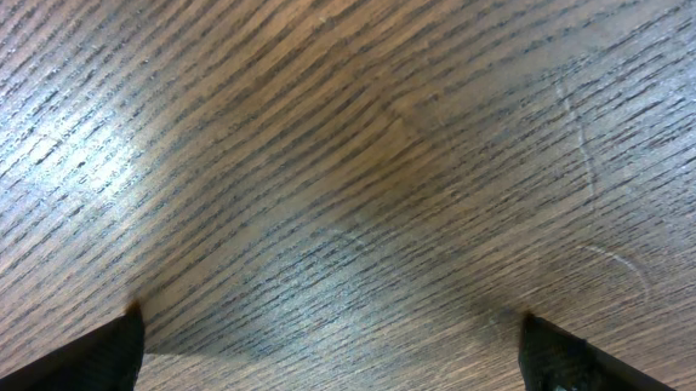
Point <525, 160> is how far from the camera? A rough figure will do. Approximately 3 in
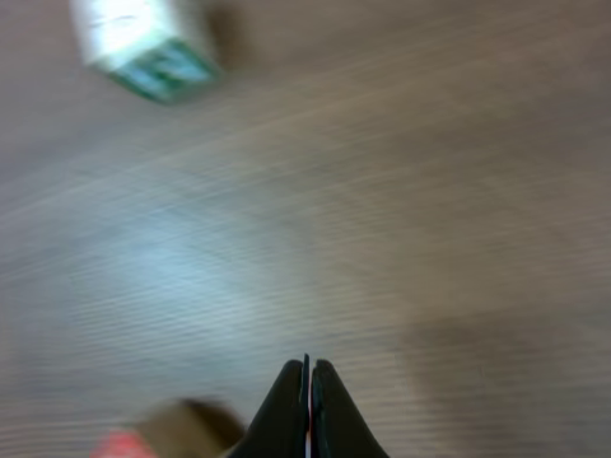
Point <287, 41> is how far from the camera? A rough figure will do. Approximately 6 in
